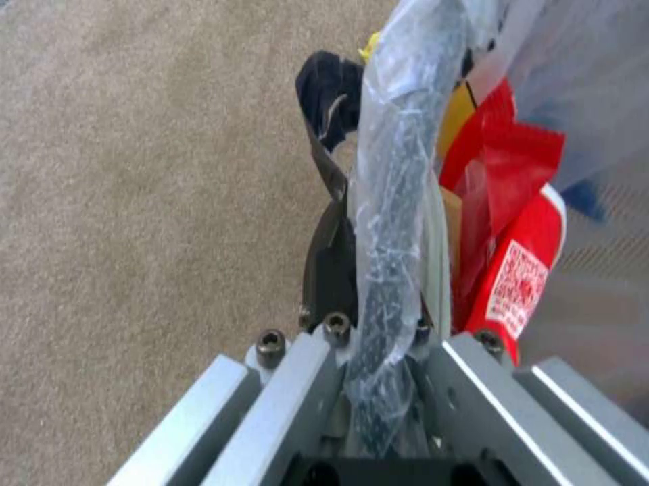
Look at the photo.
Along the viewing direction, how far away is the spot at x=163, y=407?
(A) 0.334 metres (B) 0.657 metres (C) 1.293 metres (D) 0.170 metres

A

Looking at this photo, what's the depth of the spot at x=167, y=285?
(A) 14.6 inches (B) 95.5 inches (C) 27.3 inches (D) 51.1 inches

A

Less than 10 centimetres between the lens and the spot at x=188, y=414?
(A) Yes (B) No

A

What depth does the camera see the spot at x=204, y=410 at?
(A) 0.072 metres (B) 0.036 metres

A

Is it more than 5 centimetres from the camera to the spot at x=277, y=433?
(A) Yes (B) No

A

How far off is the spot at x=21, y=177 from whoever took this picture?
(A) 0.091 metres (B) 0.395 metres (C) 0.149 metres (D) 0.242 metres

B

